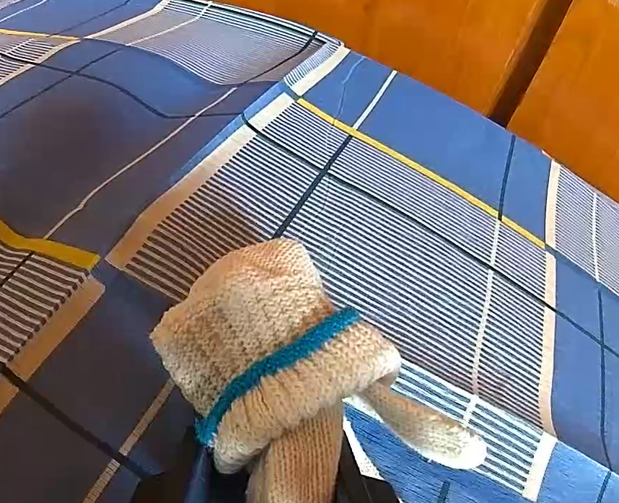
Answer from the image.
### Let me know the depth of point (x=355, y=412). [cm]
13 cm

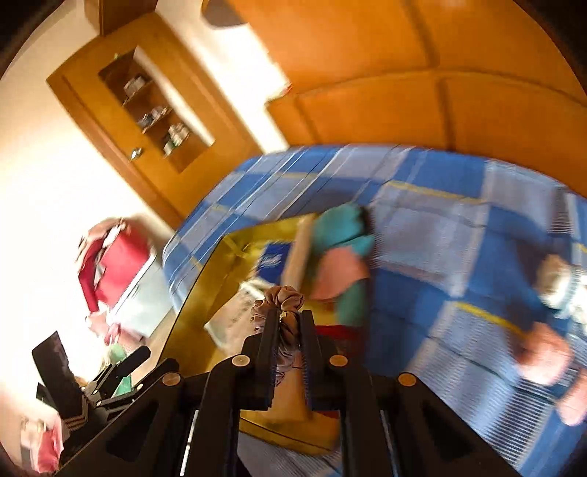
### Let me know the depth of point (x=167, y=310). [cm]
142 cm

